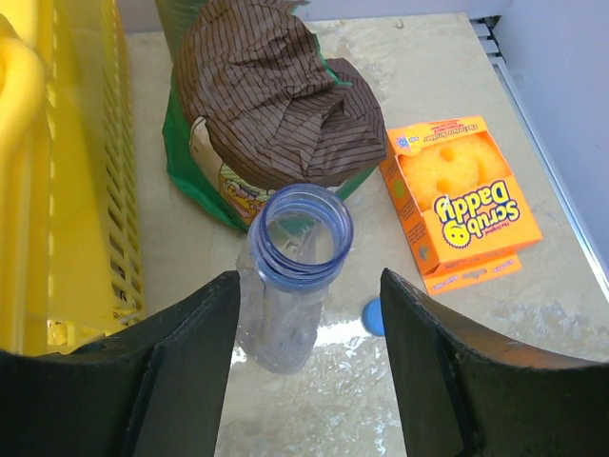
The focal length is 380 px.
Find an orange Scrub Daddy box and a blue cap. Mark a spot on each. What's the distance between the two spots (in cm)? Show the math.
Orange Scrub Daddy box: at (463, 213), depth ≈ 32.5 cm
Blue cap: at (371, 314), depth ≈ 31.5 cm
Difference in the image plane ≈ 11.9 cm
Depth difference = 32.5 - 31.5 = 1.0 cm
Straight-line distance = sqrt(difference in the image plane^2 + depth difference^2) = sqrt(11.9^2 + 1.0^2) = 11.9 cm
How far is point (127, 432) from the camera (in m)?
0.065
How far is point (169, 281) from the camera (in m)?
0.315
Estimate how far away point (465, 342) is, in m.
0.078
